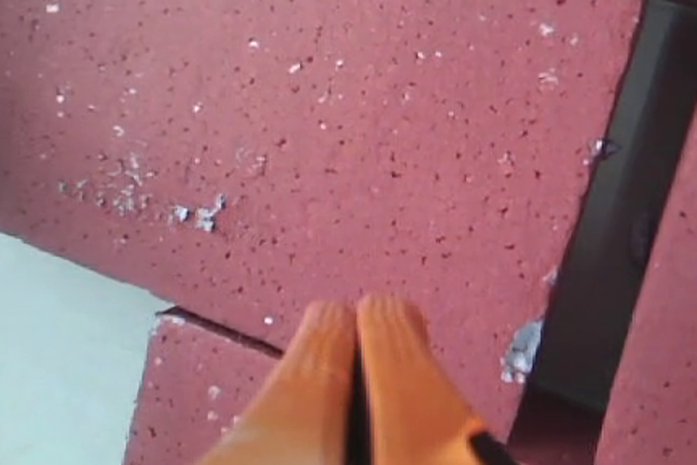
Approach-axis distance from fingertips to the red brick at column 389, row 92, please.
about 0.096 m
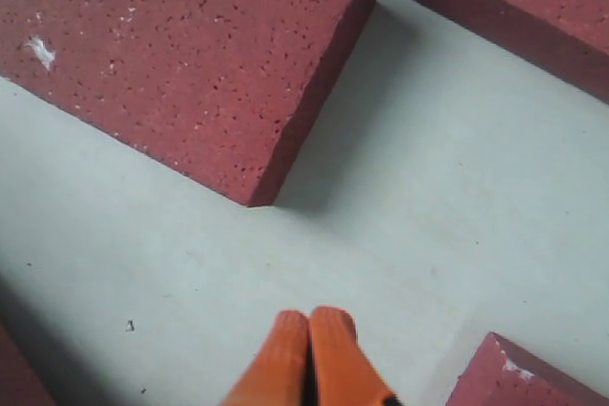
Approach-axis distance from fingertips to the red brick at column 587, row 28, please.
about 0.113 m
